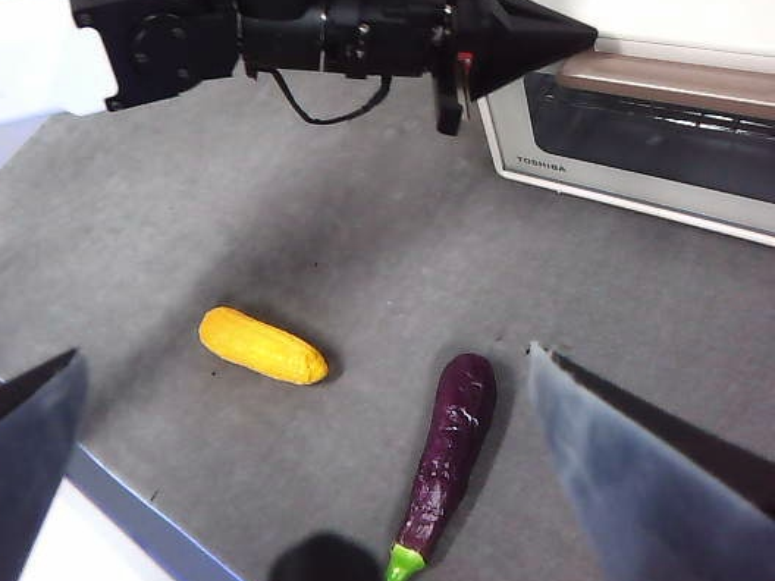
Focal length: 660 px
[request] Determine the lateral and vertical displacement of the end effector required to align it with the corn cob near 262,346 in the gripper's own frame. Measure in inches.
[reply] left 1.8 and down 8.5
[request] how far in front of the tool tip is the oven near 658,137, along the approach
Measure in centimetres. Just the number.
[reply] 32.8
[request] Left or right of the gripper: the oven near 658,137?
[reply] right
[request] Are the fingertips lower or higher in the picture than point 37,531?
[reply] higher
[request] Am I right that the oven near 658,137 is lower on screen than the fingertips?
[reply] no
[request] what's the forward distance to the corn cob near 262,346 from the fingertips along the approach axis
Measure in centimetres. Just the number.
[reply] 37.2
